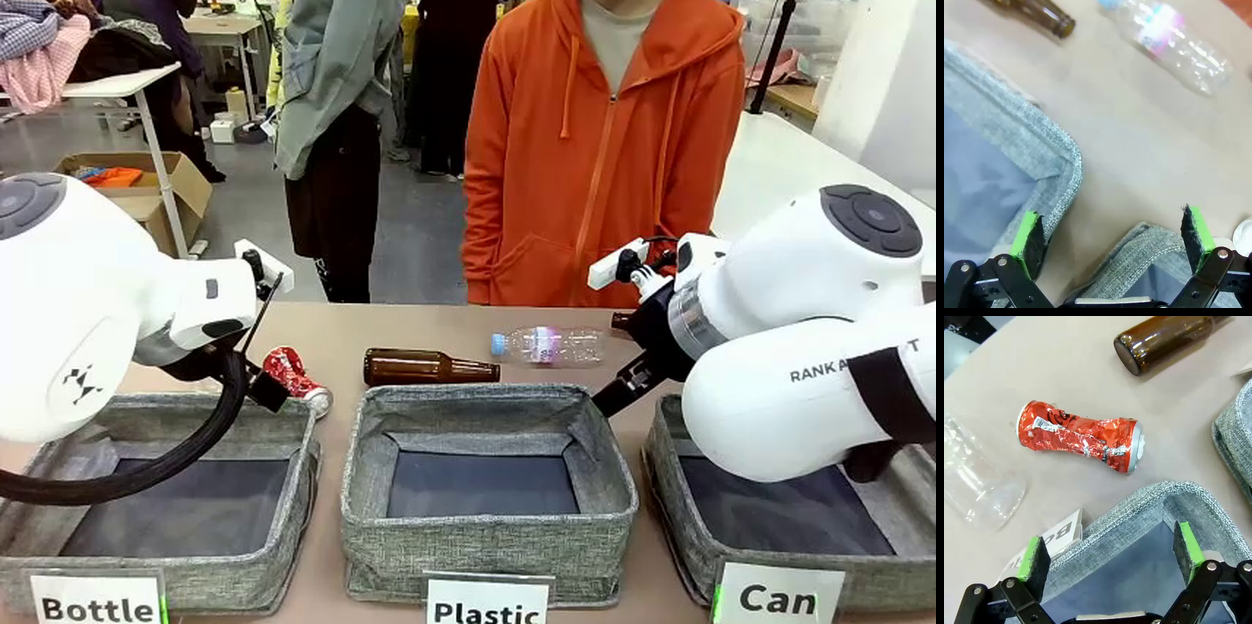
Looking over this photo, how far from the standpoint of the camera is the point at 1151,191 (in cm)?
26.9

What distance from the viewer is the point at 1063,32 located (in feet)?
0.856

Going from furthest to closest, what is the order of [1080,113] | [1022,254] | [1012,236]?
[1080,113] > [1012,236] > [1022,254]

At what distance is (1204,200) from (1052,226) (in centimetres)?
19.1

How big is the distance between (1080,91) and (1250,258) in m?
0.228

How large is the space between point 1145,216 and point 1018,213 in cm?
13.2

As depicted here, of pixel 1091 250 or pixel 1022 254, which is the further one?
pixel 1091 250

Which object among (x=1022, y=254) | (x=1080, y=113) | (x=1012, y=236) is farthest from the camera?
(x=1080, y=113)

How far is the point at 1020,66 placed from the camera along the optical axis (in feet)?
0.868

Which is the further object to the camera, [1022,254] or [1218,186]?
[1218,186]

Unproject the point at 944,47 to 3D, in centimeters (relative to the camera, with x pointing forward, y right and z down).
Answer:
(17.5, -12.9, -8.9)

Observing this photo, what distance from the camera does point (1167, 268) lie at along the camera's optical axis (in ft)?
0.828

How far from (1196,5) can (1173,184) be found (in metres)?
0.252

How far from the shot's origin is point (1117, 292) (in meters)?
0.179

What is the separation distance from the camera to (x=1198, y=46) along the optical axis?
294 mm

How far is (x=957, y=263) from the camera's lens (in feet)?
0.292

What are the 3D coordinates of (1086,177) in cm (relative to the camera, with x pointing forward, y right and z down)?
(26.1, -1.2, 2.4)

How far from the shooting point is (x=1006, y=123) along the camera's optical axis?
0.245 meters

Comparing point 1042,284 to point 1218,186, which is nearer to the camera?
point 1042,284

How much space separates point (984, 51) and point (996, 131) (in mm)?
100

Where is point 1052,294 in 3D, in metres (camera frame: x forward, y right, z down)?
(0.245, -0.050, 0.150)

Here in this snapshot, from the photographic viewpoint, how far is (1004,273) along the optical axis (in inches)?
3.47

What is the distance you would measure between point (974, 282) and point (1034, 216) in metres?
0.052
